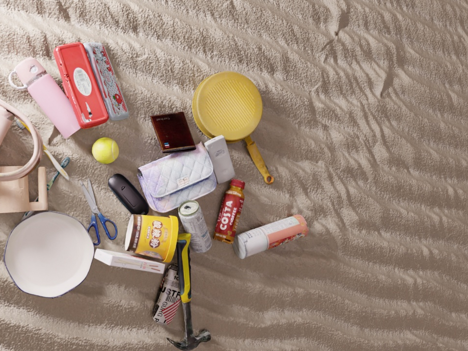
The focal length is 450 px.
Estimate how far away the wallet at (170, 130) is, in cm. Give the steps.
Edge pixels: (166, 113), (180, 151)
Actual size ≈ 10.5 cm
Size in pixels = sqrt((180 - 166)^2 + (151 - 113)^2) = 40 px
Depth = focal length * actual size / size in pixels = 450 * 10.5 / 40 = 118.1 cm
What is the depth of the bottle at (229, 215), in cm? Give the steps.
Edge pixels: (238, 179), (222, 241)
Actual size ≈ 17.7 cm
Size in pixels = sqrt((238 - 222)^2 + (241 - 179)^2) = 64 px
Depth = focal length * actual size / size in pixels = 450 * 17.7 / 64 = 124.5 cm
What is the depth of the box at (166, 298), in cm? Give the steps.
Edge pixels: (176, 264), (159, 323)
Actual size ≈ 16.3 cm
Size in pixels = sqrt((176 - 159)^2 + (323 - 264)^2) = 61 px
Depth = focal length * actual size / size in pixels = 450 * 16.3 / 61 = 120.2 cm
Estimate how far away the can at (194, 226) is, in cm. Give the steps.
Edge pixels: (185, 201), (204, 252)
Actual size ≈ 14.2 cm
Size in pixels = sqrt((204 - 185)^2 + (252 - 201)^2) = 54 px
Depth = focal length * actual size / size in pixels = 450 * 14.2 / 54 = 118.3 cm
